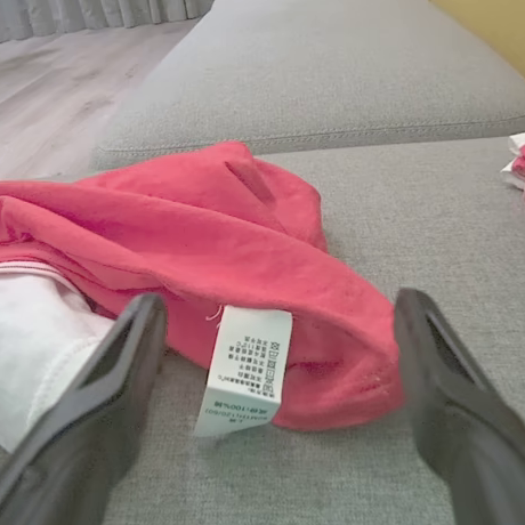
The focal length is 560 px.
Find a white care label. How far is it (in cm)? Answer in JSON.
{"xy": [252, 342], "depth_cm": 19.5}
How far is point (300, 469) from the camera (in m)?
0.194
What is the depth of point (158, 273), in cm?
21.6
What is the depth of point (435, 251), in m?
0.291
